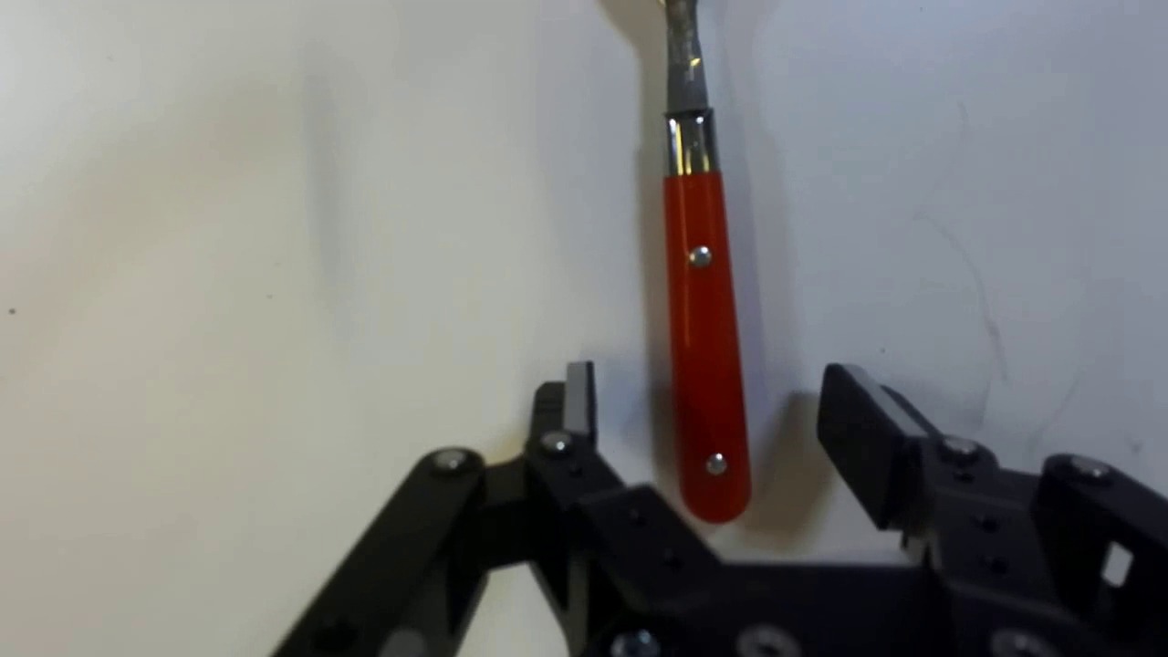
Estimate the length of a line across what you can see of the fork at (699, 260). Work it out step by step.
Real span ~ 1.5 cm
Edges: (667, 264), (730, 258)
Span in pixels = sqrt((730 - 667)**2 + (264 - 258)**2) = 63 px
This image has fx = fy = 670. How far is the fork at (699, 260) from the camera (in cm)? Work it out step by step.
Distance from the camera = focal length * real span / span in pixels = 670 * 1.5 / 63 = 16.0 cm
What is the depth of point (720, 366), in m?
0.161
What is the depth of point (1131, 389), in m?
0.163
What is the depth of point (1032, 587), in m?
0.084
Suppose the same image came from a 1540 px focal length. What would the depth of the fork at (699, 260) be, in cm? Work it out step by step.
Distance from the camera = focal length * real span / span in pixels = 1540 * 1.5 / 63 = 36.7 cm
